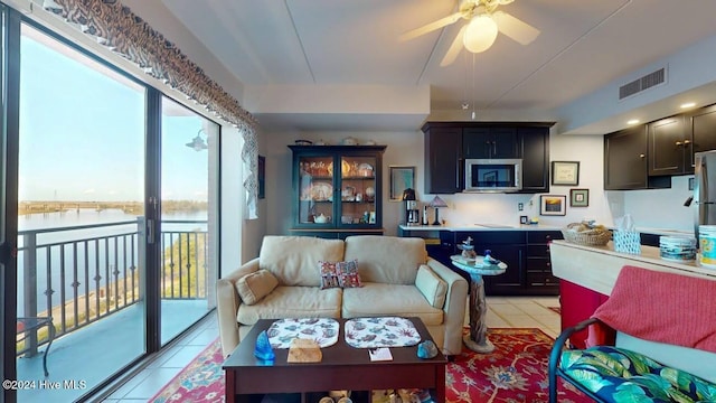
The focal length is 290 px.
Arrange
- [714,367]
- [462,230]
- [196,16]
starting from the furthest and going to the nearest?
[462,230]
[196,16]
[714,367]

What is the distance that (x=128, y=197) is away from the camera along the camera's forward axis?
7.35ft

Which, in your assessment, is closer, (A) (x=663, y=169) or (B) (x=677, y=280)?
(B) (x=677, y=280)

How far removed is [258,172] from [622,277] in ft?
12.1

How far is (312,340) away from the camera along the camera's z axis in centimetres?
157

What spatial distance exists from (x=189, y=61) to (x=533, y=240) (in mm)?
4228

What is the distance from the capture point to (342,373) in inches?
55.3

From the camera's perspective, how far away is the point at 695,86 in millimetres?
2461

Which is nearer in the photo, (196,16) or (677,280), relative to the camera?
(677,280)

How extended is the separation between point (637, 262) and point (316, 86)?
3222 mm

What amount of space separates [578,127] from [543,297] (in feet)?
7.57

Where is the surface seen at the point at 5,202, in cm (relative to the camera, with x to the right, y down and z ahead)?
(-163, 0, 134)

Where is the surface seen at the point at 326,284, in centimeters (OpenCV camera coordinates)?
(-28, 74, 256)

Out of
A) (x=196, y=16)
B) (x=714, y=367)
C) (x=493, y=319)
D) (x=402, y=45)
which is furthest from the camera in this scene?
(x=493, y=319)

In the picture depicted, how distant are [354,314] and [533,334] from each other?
5.88 feet

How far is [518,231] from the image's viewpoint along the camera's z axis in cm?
381

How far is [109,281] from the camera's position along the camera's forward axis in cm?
241

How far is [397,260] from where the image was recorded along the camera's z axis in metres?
2.78

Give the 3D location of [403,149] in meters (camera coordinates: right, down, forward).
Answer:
(0.69, -0.79, 4.41)

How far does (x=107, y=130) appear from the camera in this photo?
2.11 m

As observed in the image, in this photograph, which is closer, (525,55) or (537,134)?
(525,55)

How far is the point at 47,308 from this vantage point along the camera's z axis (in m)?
1.83

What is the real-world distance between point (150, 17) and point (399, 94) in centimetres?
240
